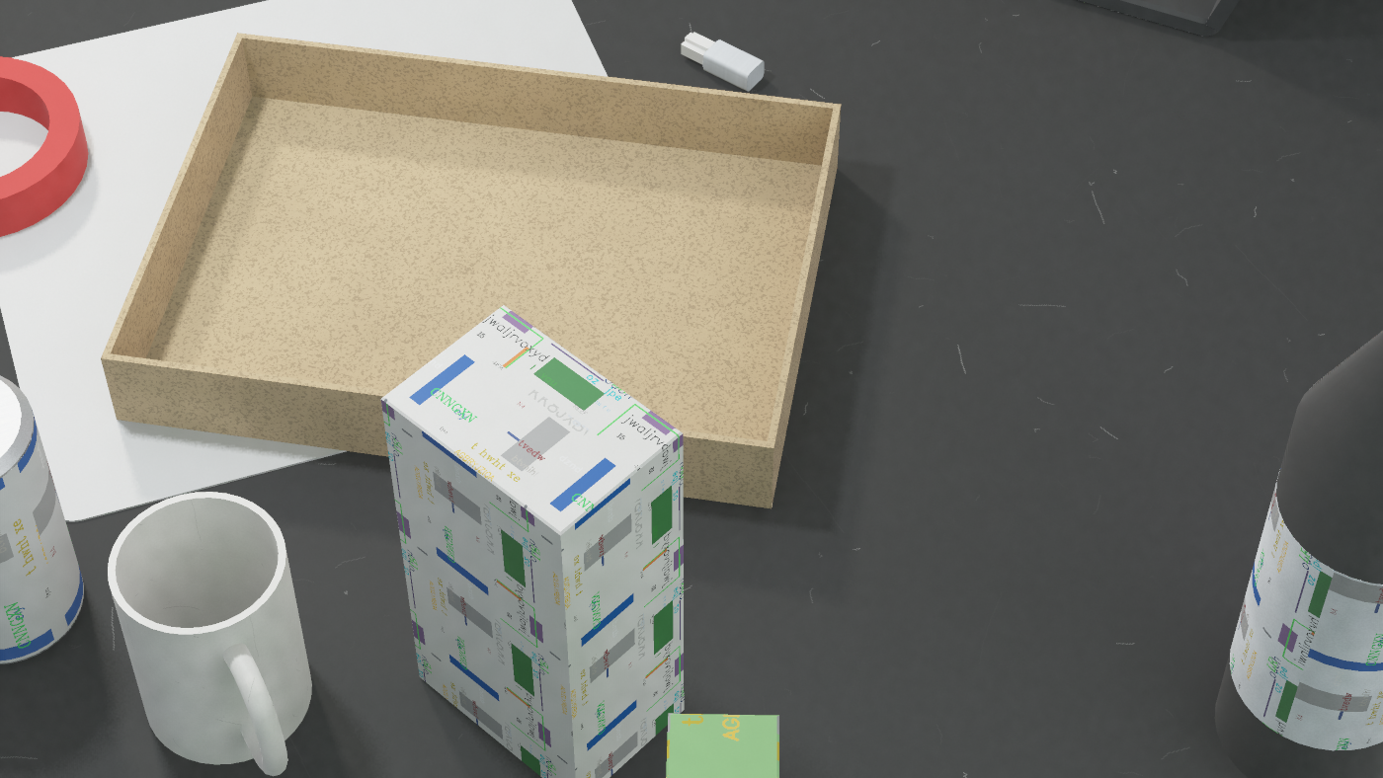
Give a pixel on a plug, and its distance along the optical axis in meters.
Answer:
[724,60], 1.330 meters

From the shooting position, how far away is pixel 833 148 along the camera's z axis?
1251 millimetres

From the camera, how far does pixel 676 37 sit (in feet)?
4.460

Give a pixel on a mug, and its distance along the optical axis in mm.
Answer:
[224,662], 1023 mm

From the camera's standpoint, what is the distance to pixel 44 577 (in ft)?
3.540

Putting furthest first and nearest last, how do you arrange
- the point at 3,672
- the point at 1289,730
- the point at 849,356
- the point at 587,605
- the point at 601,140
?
the point at 601,140, the point at 849,356, the point at 3,672, the point at 1289,730, the point at 587,605

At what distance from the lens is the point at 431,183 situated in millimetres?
1285

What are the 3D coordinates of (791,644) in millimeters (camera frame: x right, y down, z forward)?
(42, 108, 1114)

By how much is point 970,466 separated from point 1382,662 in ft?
0.794

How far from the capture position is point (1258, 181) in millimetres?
1292

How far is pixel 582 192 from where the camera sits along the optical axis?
4.203 ft

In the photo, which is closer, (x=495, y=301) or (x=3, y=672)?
(x=3, y=672)

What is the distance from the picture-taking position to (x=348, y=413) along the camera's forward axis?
115.9 cm

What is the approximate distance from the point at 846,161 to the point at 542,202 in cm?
15.2

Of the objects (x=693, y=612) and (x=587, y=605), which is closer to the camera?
(x=587, y=605)

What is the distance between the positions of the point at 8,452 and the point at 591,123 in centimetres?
38.2

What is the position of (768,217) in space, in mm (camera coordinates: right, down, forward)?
(37, -83, 1270)

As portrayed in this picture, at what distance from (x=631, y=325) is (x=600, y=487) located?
0.296 metres

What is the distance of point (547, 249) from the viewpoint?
1256 millimetres
